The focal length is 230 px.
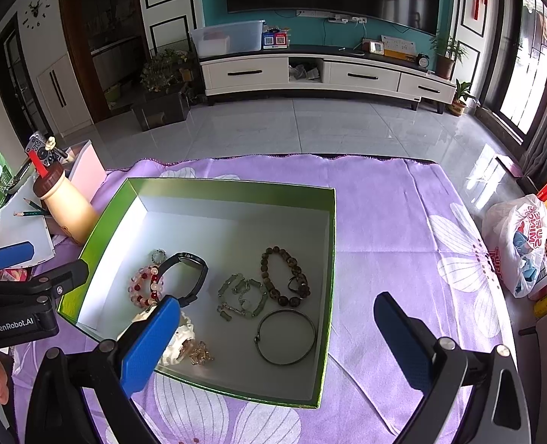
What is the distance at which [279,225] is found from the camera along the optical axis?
0.296 m

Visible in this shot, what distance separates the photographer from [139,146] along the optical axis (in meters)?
1.325

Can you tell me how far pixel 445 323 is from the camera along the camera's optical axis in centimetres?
20.1

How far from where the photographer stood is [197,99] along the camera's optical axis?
61.03 inches

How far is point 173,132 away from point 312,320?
59.73 inches

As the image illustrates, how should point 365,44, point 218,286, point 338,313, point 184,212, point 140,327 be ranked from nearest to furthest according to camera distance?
1. point 140,327
2. point 338,313
3. point 218,286
4. point 184,212
5. point 365,44

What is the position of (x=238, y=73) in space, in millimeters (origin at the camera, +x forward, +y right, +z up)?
(1360, -244, 1021)

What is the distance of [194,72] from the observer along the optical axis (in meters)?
1.401

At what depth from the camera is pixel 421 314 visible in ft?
0.701

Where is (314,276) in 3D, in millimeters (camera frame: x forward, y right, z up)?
(252, 45, -61)

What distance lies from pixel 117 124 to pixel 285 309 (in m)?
2.261

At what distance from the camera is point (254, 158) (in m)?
0.396

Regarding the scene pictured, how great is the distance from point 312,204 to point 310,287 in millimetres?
91

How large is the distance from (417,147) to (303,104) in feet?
2.720

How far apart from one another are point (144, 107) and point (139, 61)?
2117mm

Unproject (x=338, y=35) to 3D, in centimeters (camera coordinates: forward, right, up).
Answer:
(133.3, 49.8, 146.2)

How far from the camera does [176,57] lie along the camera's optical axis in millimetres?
1287

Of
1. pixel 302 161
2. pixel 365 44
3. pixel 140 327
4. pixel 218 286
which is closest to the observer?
pixel 140 327

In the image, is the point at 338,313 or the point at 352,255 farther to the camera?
the point at 352,255

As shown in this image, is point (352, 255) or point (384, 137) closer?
point (352, 255)

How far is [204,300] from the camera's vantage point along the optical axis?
0.791 ft

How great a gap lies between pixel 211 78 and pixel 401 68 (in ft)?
4.510

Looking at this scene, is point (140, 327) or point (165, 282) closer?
point (140, 327)
